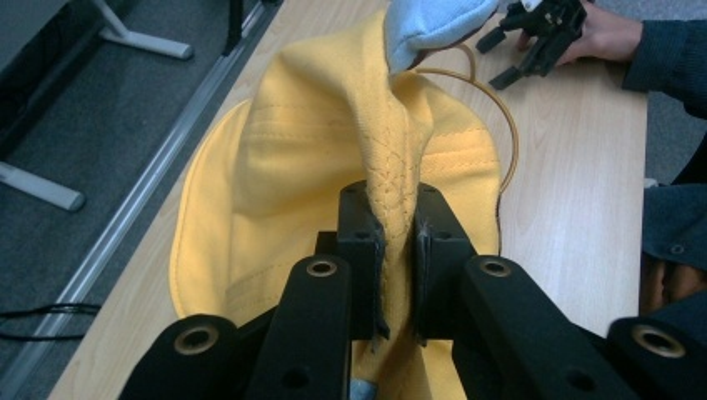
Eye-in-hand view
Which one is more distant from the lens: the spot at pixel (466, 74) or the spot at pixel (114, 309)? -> spot at pixel (466, 74)
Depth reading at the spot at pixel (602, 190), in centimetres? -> 43.8
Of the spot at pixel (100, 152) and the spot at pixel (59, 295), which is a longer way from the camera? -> spot at pixel (100, 152)
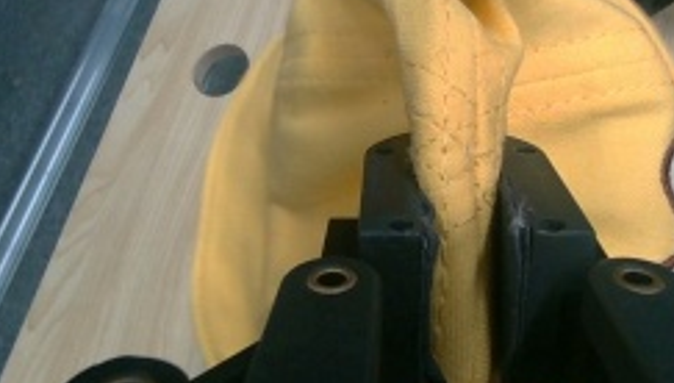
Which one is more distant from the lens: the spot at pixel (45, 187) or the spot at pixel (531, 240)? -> spot at pixel (45, 187)
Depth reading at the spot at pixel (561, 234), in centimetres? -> 7.7
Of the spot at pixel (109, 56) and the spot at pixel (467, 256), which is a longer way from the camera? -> spot at pixel (109, 56)
